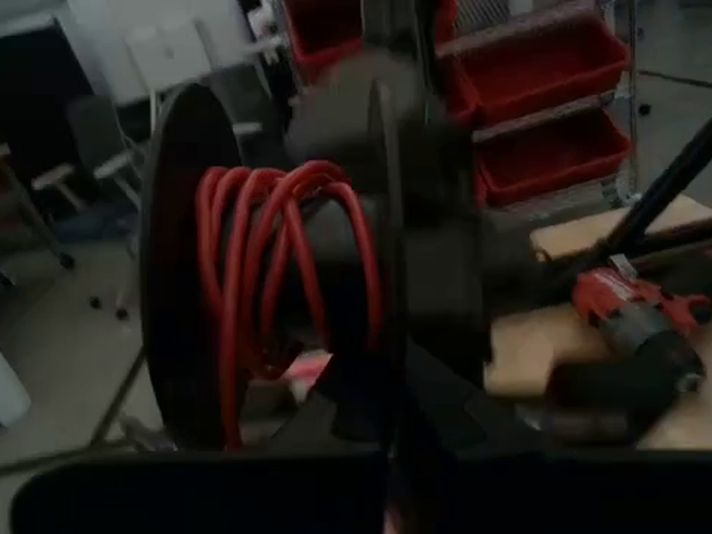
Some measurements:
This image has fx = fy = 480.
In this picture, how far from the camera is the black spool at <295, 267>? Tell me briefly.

The estimated depth of the black spool at <295, 267> from the camera is 98mm.

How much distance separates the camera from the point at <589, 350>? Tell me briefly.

Measured from the camera, the point at <589, 350> is 500mm away.

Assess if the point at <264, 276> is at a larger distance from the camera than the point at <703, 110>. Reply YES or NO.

NO

